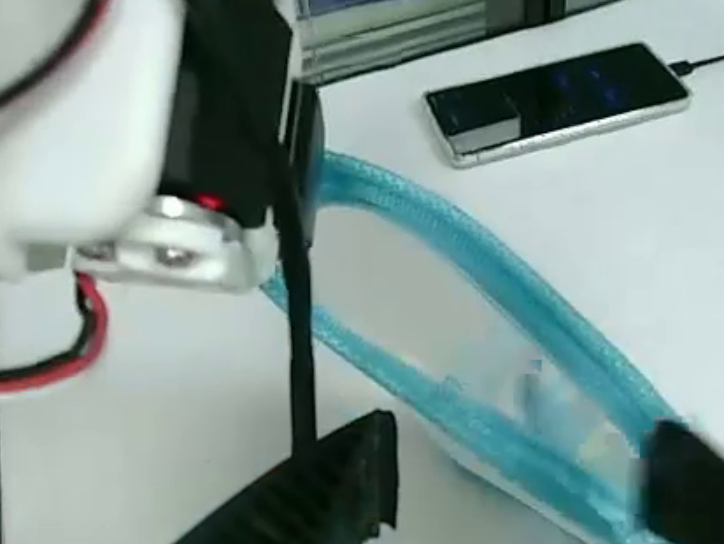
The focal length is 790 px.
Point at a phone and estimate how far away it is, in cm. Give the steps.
Location: (553, 93)
Edges: (439, 131), (676, 74)
Size in the image = √((676 - 439)² + (131 - 74)²) = 244 px
True size ≈ 17.4 cm
Distance from the camera = focal length × true size / size in the image = 790 × 17.4 / 244 = 56.3 cm
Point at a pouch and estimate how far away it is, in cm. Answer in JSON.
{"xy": [465, 337], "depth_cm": 38.4}
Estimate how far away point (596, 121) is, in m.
0.522
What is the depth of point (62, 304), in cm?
45.0
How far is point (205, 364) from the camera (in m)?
0.389
